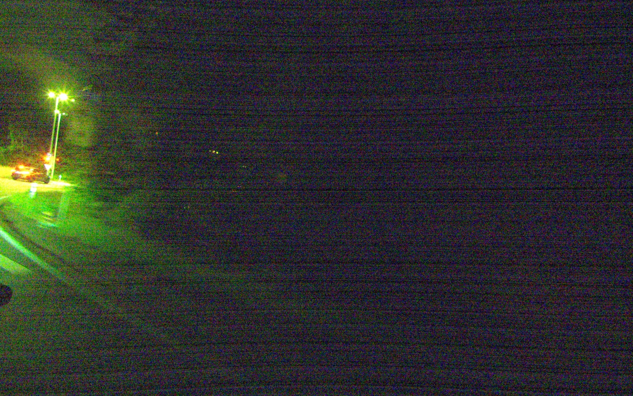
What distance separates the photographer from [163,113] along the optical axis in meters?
10.6

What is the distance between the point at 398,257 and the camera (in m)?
6.13

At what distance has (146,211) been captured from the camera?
351 inches

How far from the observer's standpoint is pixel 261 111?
480 centimetres

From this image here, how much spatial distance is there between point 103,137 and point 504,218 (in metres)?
13.8

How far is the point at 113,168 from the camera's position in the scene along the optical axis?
12.0m

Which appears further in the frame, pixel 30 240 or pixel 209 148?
pixel 209 148

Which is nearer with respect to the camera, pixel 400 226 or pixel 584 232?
pixel 584 232

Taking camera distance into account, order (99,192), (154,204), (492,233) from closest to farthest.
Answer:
(492,233)
(154,204)
(99,192)

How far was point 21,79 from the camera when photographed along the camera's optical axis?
74926 mm

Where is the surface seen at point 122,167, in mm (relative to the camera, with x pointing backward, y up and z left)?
(-11510, 1334, 6913)

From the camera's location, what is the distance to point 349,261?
18.4 ft

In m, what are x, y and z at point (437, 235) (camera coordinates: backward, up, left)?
(-6.36, -0.54, -2.33)

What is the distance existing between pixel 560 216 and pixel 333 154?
3675 mm

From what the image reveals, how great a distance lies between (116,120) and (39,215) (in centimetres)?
506

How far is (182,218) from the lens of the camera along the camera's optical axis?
8.37 meters

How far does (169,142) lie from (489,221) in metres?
9.61

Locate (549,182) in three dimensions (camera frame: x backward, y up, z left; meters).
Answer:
(-5.21, 0.37, -3.71)

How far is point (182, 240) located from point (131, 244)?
2040 mm

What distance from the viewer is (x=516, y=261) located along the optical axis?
4141 millimetres

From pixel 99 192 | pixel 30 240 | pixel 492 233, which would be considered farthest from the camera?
pixel 99 192

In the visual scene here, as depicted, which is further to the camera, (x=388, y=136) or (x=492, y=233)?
(x=388, y=136)

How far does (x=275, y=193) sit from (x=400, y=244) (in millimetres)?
3175
